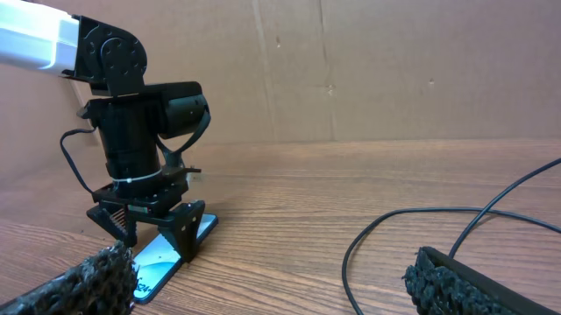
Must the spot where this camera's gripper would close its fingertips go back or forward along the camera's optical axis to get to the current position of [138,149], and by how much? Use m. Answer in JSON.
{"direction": "forward", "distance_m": 0.225}

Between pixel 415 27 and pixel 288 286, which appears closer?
pixel 288 286

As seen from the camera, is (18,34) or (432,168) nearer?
(18,34)

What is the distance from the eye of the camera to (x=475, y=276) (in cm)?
7.1

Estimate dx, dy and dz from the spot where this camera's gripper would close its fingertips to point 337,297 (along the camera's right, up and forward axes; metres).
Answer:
(0.061, -0.109, 0.191)

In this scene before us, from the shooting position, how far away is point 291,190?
48.9cm

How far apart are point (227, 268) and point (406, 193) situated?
0.900 ft

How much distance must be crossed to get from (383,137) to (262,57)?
0.32 meters

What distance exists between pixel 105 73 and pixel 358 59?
44.3 cm

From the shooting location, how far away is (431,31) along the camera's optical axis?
0.49 m

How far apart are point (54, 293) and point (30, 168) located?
1061 mm

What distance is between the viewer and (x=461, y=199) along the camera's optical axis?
38.5 centimetres

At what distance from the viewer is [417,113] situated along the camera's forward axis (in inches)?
21.80

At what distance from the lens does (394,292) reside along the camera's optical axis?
0.28 meters

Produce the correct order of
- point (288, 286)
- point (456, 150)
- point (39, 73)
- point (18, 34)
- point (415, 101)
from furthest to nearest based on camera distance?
point (39, 73), point (415, 101), point (456, 150), point (288, 286), point (18, 34)

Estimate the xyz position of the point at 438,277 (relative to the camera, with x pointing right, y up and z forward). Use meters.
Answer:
(0.046, -0.035, 0.082)

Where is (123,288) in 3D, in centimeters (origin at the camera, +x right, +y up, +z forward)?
(-4.7, -4.0, 8.6)

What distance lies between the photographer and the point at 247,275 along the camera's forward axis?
335 mm

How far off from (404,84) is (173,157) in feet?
1.43

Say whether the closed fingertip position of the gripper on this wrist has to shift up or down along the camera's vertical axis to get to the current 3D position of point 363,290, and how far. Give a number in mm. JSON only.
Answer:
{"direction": "down", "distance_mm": 103}

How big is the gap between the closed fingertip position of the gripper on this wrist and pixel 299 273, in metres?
0.25

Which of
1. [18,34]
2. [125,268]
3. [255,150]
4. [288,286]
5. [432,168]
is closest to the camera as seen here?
[125,268]

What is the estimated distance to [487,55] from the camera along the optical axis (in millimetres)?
473

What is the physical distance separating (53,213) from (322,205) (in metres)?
0.54

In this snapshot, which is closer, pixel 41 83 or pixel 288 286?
pixel 288 286

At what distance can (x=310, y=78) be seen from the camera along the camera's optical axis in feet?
1.99

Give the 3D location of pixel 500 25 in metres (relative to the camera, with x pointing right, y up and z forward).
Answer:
(0.356, 0.209, 0.452)
